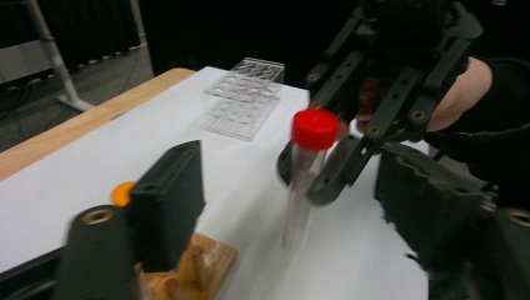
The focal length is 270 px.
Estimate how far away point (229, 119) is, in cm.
42.5
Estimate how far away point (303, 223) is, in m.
0.159
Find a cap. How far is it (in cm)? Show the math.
Pixel: (315, 123)
Edges: (293, 125), (335, 132)
Size in pixels = sqrt((335 - 293)**2 + (132 - 125)**2) = 43 px
Actual size ~ 1.9 cm
Distance from the camera = focal length * actual size / size in pixels = 270 * 1.9 / 43 = 11.9 cm
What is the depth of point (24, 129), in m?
1.472
